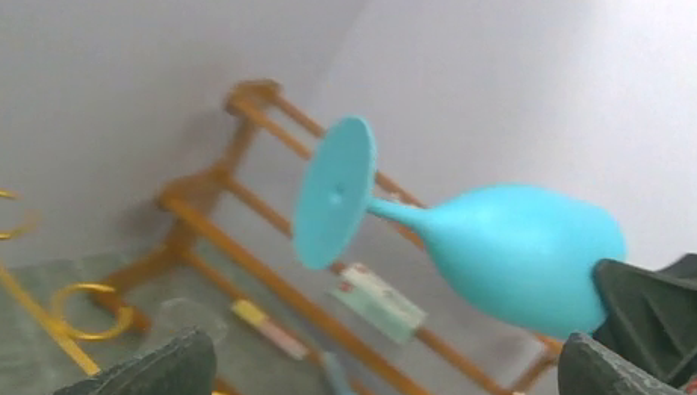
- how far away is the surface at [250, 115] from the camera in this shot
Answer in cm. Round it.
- 77 centimeters.
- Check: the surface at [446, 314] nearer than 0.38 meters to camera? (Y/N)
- N.
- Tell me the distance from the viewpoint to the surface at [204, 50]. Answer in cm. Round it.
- 79 centimeters.
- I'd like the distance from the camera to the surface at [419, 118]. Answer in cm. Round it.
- 92 centimeters.
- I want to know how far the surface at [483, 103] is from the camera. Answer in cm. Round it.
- 87 centimeters.
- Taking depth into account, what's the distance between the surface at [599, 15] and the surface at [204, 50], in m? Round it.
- 0.48 meters.
